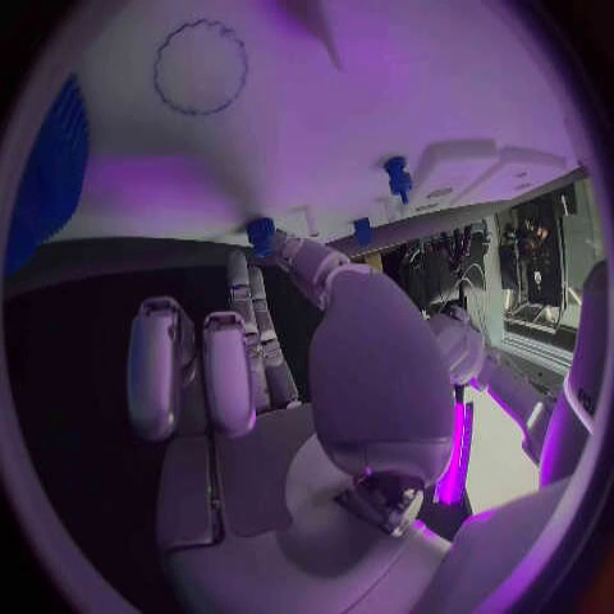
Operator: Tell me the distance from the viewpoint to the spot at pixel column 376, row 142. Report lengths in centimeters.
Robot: 6.3
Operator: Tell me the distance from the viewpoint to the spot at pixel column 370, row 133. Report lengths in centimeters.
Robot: 5.6
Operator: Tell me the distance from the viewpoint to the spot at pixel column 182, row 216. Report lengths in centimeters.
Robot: 7.6
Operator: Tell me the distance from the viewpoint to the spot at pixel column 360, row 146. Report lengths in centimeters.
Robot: 6.5
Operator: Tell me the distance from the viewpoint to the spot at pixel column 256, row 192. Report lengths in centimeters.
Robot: 8.4
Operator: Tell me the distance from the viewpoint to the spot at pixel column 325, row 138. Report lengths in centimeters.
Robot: 5.7
